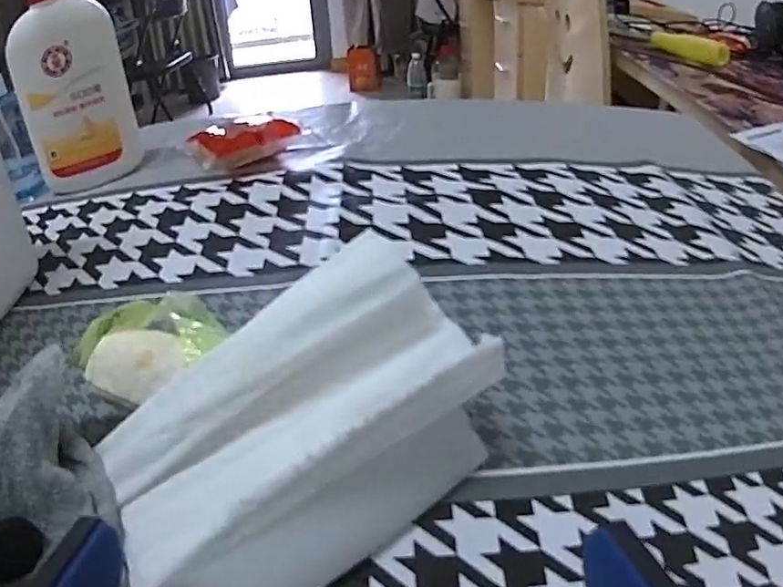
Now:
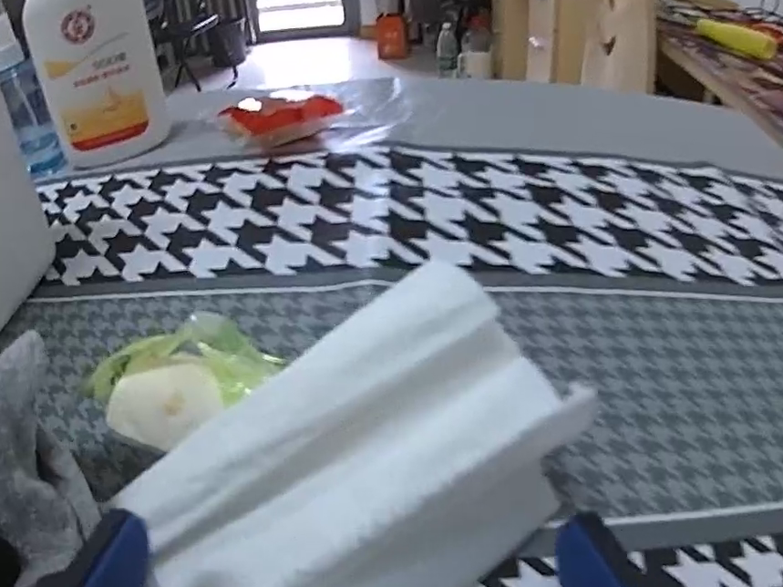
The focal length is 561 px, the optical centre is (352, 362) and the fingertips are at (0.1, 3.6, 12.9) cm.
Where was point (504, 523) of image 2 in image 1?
[435, 469]
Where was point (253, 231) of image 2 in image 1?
[217, 241]
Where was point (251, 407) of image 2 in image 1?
[208, 365]
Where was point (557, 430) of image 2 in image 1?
[469, 375]
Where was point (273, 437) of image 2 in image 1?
[228, 392]
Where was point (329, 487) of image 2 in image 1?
[275, 434]
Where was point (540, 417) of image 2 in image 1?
[452, 362]
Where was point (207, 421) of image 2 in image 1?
[171, 377]
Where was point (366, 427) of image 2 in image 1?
[309, 383]
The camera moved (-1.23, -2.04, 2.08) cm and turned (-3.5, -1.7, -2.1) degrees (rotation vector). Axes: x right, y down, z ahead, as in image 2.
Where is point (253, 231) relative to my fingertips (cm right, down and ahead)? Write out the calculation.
In image 1: (217, 241)
Lens distortion: small
Without the rotation = (217, 241) rotated by (3.5, 1.7, 2.1) degrees = (238, 201)
Shift in y = 201 - 231 = -30 px
Pixels from centre = 201 - 362 = -161 px
Depth = (focal length * move down - pixels from centre * move ahead) / shift = (561 * (-2.04) - (-161) * 2.08) / (-30) = (-1144.44 - (-334.88)) / (-30) = -809.56 / (-30) = 27.0 cm
Right of the camera ~ -4.8 cm
Down from the camera ~ -6.5 cm
From the fingertips = (right, down, depth) - fingertips = (-4.8, -6.5, 27.0) - (0.1, 3.6, 12.9) = (-4.9, -10.1, 14.1) cm
Is that point where the fingertips would close? no
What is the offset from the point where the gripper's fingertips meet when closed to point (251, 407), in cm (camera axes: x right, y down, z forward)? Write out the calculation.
In image 1: (208, 365)
Lens distortion: small
Without the rotation = (208, 365) rotated by (3.5, 1.7, 2.1) degrees = (226, 326)
Shift in y = 326 - 407 = -81 px
Pixels from centre = 326 - 362 = -36 px
Depth = (focal length * move down - pixels from centre * move ahead) / shift = (561 * (-2.04) - (-36) * 2.08) / (-81) = (-1144.44 - (-74.88)) / (-81) = -1069.56 / (-81) = 13.2 cm
Right of the camera = (x - centre x) * depth / focal length = (251 - 352) * 13.2 / 561 = -2.4 cm
Down from the camera = (y - centre y) * depth / focal length = (407 - 362) * 13.2 / 561 = 1.1 cm
From the fingertips = (right, down, depth) - fingertips = (-2.4, 1.1, 13.2) - (0.1, 3.6, 12.9) = (-2.5, -2.5, 0.3) cm
Is that point where the fingertips would close? no
